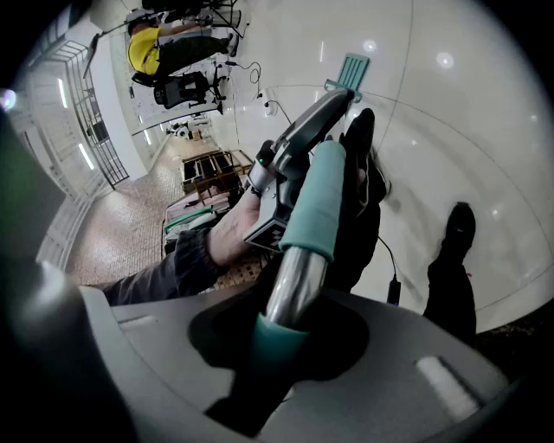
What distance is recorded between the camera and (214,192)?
1.679 meters

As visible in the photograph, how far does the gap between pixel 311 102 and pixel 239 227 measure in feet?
2.521

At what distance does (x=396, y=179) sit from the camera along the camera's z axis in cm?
38.3

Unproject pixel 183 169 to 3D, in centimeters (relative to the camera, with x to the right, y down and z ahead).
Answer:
(-178.0, -96.2, 203.5)

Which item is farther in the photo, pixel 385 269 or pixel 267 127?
pixel 267 127

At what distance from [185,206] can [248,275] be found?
1.220m

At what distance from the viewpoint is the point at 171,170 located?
288.0 centimetres

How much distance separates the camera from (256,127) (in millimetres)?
1157

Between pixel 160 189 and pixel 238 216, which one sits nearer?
pixel 238 216

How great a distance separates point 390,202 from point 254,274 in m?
1.380

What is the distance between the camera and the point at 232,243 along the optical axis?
0.638ft

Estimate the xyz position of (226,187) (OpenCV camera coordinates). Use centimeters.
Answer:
(-72.4, -46.3, 171.7)

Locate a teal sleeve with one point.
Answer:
(313, 208)

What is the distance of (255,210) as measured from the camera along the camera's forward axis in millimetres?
189

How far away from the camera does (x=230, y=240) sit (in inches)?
7.67

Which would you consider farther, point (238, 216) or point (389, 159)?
point (389, 159)

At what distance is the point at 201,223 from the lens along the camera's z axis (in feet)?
4.111

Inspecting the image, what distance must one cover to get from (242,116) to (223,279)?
6.383ft
